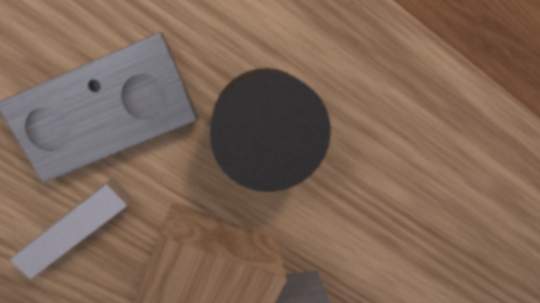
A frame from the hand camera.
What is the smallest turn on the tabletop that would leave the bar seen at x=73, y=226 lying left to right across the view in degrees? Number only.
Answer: 36
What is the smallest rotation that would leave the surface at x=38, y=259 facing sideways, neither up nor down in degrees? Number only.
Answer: 90
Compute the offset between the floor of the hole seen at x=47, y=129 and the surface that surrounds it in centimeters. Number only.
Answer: 0.4
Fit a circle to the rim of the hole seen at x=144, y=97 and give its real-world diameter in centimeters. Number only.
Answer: 2.0
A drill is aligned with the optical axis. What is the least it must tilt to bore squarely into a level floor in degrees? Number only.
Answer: 17
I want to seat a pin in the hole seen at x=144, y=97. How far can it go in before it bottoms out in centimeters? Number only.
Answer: 0.5
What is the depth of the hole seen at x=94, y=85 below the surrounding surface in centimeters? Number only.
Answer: 0.8
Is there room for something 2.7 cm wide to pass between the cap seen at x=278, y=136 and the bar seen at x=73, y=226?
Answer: yes
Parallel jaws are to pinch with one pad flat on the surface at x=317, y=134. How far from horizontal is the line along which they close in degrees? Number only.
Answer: 90
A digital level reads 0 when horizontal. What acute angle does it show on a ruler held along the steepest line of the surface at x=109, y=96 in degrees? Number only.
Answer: 0
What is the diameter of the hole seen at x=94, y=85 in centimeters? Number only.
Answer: 0.6
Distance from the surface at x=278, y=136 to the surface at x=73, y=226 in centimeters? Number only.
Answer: 11.0
